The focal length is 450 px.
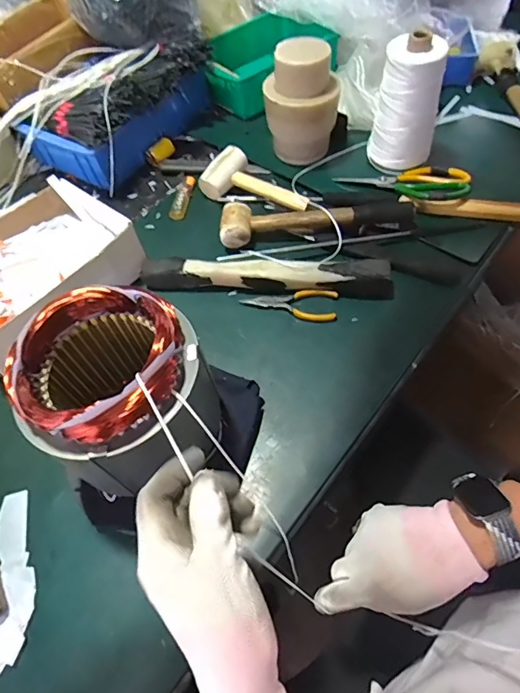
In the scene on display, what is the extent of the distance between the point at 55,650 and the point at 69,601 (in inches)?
1.46

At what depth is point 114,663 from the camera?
384 mm

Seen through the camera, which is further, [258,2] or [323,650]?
[258,2]

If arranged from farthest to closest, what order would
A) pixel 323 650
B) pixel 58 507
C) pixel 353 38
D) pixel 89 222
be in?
pixel 353 38 > pixel 89 222 > pixel 323 650 > pixel 58 507

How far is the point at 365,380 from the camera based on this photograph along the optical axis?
515mm

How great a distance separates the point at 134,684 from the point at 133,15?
2.953 ft

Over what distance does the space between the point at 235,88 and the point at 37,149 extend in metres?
0.363

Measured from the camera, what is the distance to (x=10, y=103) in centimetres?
76.5

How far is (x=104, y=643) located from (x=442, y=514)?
1.035 feet

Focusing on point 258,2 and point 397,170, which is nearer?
point 397,170

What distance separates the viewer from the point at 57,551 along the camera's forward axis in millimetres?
441

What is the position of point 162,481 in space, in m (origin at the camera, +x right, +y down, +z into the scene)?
(-0.066, 0.092, 0.307)

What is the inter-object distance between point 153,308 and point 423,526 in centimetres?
29.9

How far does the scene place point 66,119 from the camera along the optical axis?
0.701m

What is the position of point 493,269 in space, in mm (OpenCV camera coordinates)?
(597, -198, 1158)

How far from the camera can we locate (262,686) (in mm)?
257

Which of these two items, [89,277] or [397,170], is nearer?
[89,277]

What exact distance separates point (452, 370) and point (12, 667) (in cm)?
83.2

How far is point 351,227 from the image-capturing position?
0.618 metres

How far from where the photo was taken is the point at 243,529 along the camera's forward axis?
12.52 inches

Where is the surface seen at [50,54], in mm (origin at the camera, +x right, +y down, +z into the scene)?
(-369, -515, 796)

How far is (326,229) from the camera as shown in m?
0.616

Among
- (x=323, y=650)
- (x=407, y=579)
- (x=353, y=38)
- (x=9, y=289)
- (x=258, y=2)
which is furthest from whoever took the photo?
(x=258, y=2)
